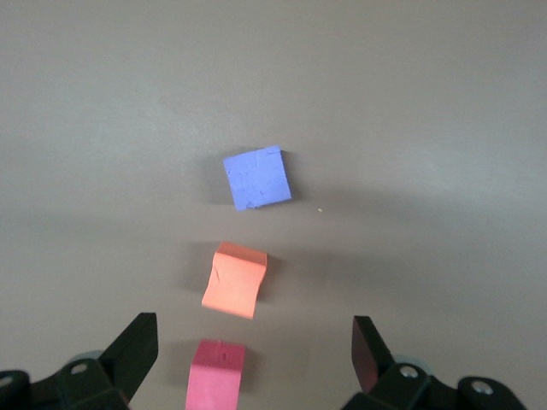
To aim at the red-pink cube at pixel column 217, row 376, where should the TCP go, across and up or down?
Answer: Left by 2.3 in, down by 5.9 in.
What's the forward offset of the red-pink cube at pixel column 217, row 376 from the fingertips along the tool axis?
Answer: 8.0 in.
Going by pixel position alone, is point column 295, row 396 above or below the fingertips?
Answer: Below.
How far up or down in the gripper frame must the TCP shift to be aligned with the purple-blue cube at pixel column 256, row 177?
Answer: Up by 3.1 in.
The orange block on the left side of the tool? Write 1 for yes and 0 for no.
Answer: 1
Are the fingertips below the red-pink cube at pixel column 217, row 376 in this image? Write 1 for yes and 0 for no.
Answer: 0.
